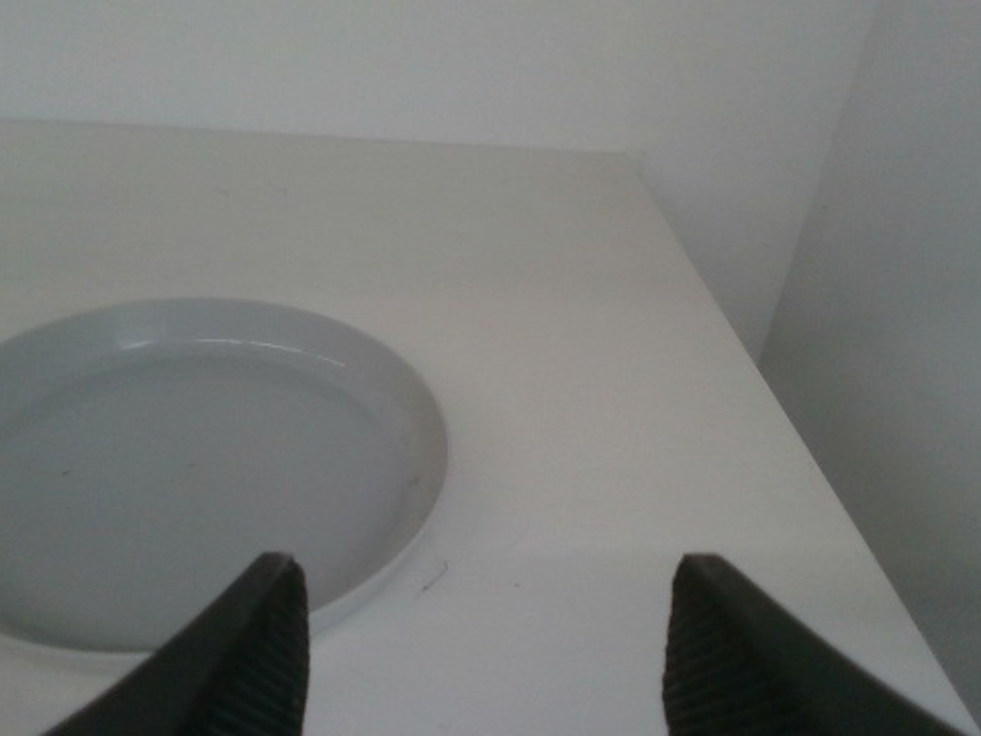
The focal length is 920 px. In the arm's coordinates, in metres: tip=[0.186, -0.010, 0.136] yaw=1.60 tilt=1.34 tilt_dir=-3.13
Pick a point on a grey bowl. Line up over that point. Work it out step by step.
Grey bowl: pixel (160, 471)
Where the gripper would land: below the image
Gap right in the image ≈ -0.099 m
Gap up in the image ≈ 0.176 m
Image right, in the arm's axes = (cos(yaw), sin(yaw)) = (cos(1.60), sin(1.60)) = (-0.029, 1.000)
Image up, in the arm's axes = (-sin(yaw), cos(yaw)) = (-1.000, -0.029)
Move = gap right × image right + gap up × image up = -0.099 × (-0.029, 1.000) + 0.176 × (-1.000, -0.029) = (-0.173, -0.104) m
Target = tip + move = (0.186, -0.010) + (-0.173, -0.104) = (0.013, -0.114) m
Length of the move = √((-0.173)² + (-0.104)²) = 0.202 m
Lined up already (within 0.02 m)? 0.202 ≥ 0.02, so no
